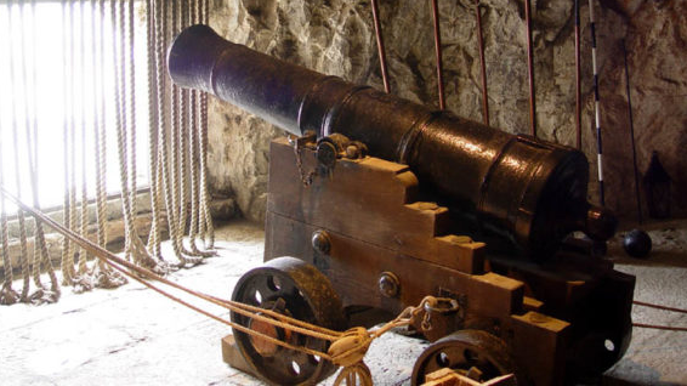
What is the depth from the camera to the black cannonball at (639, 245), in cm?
460.0
